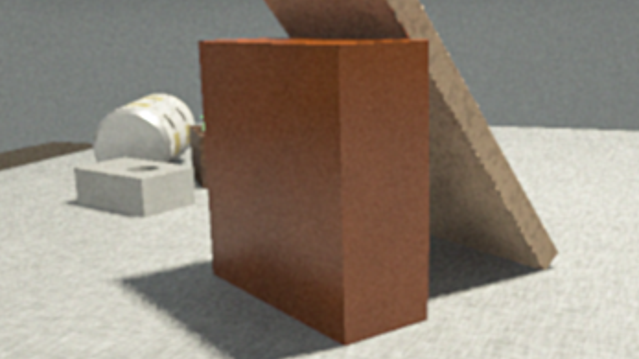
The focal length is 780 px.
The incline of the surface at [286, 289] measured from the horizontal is 90°.
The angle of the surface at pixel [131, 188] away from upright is 1°.
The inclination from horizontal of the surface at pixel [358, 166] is 90°.
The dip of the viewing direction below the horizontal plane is 12°.
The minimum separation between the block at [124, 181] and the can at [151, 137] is 2 cm.
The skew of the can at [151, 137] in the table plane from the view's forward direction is 1°.
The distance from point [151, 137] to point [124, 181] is 10 cm.
